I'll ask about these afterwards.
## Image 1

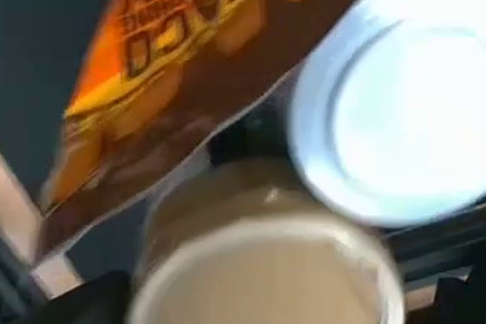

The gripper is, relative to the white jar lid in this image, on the left.
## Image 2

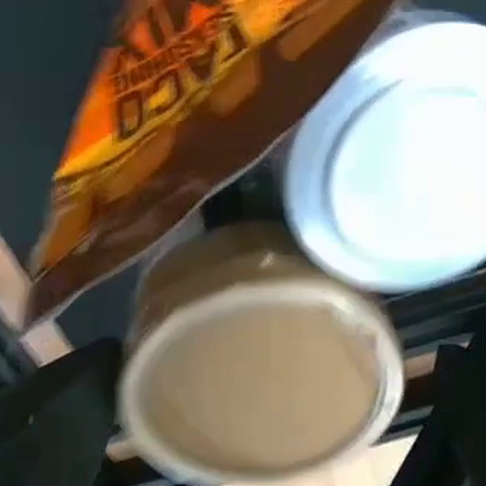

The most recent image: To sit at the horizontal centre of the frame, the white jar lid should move left.
